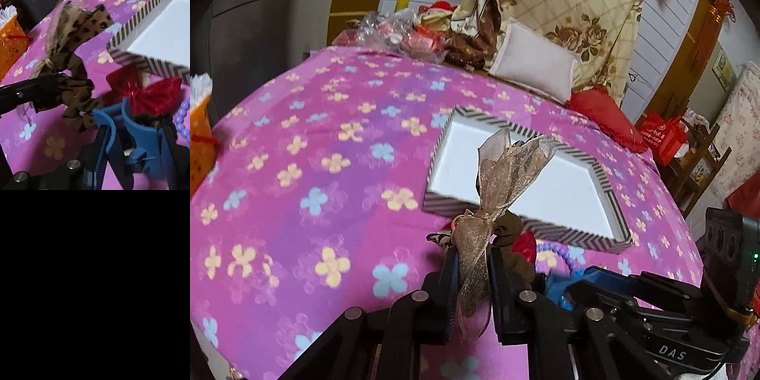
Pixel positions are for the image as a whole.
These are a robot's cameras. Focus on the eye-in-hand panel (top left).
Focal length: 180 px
What's the distance from my viewpoint to pixel x=101, y=140, in centimetres? A rough figure will do. Answer: About 10 centimeters from the camera.
What's the distance from my viewpoint to the red bow near x=149, y=94, in centimetres? A rough figure will do. Answer: About 19 centimeters from the camera.
What's the distance from my viewpoint to pixel x=153, y=159, in centimetres? A rough figure will do. Answer: About 12 centimeters from the camera.
What's the distance from my viewpoint to pixel x=86, y=118, in centimetres? A rough figure will do. Answer: About 16 centimeters from the camera.
What's the distance from my viewpoint to pixel x=165, y=94, in centimetres? A rough figure will do. Answer: About 18 centimeters from the camera.
What's the distance from my viewpoint to pixel x=11, y=113, in centimetres? A rough figure will do. Answer: About 38 centimeters from the camera.
What is the distance between the camera and pixel x=60, y=74, in centimetres? A rough figure will do. Answer: About 17 centimeters.
What's the depth to pixel x=2, y=25, in centimetres? A rough figure will do. Answer: Close to 49 centimeters.
